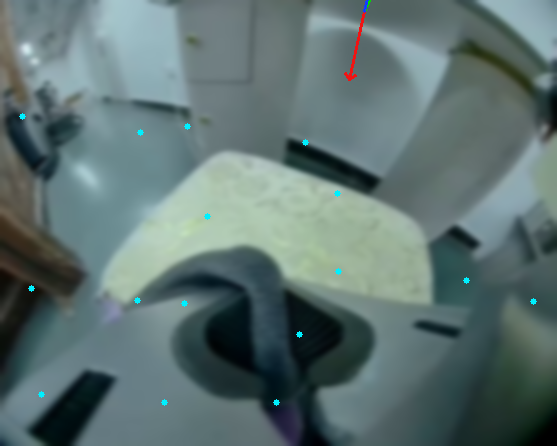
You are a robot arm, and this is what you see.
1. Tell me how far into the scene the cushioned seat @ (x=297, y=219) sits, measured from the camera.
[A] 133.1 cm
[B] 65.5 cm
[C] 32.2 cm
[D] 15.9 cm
[D]
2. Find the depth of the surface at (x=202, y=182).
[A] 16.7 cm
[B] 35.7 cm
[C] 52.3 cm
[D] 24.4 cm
[A]
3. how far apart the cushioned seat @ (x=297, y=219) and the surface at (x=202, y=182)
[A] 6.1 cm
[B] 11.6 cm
[B]
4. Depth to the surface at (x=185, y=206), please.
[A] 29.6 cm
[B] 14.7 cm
[B]
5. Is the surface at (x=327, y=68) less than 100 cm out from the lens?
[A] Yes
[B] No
[A]
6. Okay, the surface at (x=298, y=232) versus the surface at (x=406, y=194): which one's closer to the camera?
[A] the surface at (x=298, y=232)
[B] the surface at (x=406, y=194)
[A]
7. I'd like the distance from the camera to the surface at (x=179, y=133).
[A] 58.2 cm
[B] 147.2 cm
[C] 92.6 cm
[C]
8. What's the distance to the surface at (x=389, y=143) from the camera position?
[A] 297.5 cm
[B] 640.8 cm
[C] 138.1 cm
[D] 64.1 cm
[D]
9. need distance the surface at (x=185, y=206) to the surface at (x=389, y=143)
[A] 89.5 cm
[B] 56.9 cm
[A]
